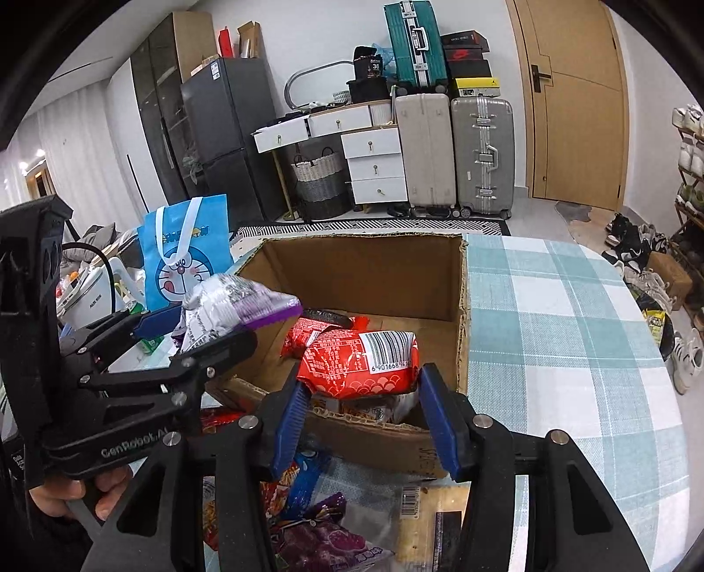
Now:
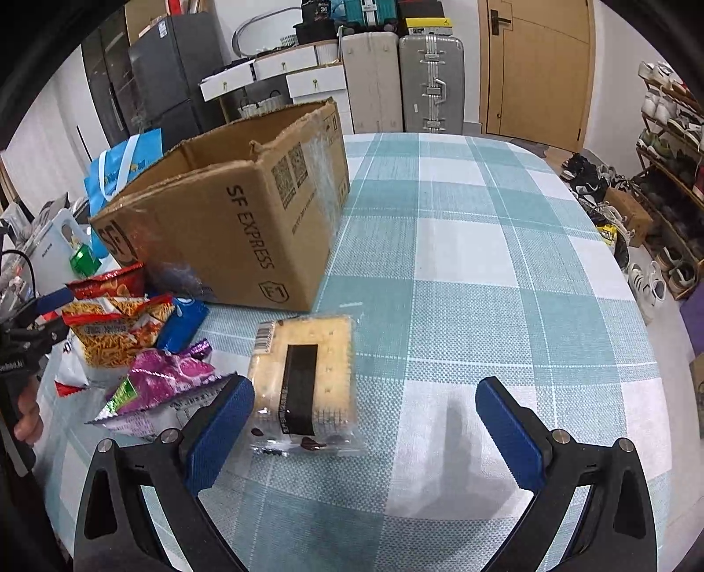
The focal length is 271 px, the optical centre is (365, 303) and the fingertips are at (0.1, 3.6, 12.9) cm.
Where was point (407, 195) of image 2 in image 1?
[510, 333]
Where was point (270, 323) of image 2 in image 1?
[415, 490]
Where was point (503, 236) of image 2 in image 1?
[592, 382]
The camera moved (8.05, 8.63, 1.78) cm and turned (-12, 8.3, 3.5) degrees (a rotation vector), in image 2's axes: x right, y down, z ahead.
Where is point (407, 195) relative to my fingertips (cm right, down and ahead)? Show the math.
In image 1: (510, 333)
Lens distortion: too large to triangulate
Estimated depth: about 28.4 cm
Right of the camera: about 4.7 cm
Down from the camera: about -12.2 cm
Offset = (right, down, depth) - fingertips = (4.7, -12.2, 28.4) - (0.1, 3.6, 12.9) = (4.6, -15.8, 15.5) cm
Between the fingers? no
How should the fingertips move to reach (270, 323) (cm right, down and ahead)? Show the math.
In image 1: (415, 490)
Lens distortion: too large to triangulate
Estimated depth: about 17.3 cm
Right of the camera: about -6.3 cm
Down from the camera: about 1.3 cm
Offset = (right, down, depth) - fingertips = (-6.3, 1.3, 17.3) - (0.1, 3.6, 12.9) = (-6.4, -2.3, 4.4) cm
Between the fingers? no
